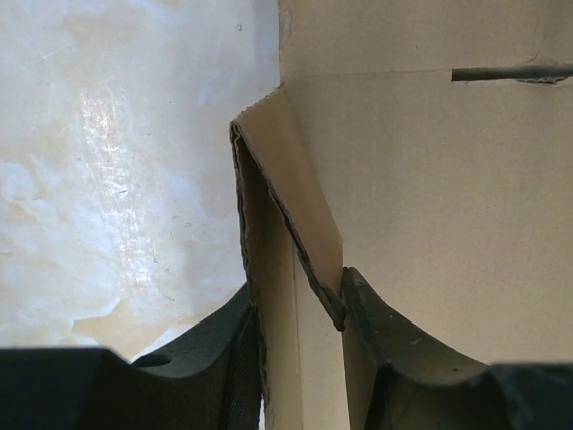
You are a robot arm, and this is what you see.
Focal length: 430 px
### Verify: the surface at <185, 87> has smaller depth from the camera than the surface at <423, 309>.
yes

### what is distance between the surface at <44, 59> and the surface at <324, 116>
The distance is about 10.5 centimetres.

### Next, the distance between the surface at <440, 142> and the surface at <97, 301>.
Approximately 16.4 centimetres.

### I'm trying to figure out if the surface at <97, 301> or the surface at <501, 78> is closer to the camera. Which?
The surface at <501, 78> is closest.

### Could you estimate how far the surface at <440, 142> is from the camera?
Close to 17.0 centimetres.

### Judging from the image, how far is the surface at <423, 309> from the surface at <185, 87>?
Close to 14.1 centimetres.

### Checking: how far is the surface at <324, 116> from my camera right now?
16.7 centimetres from the camera.

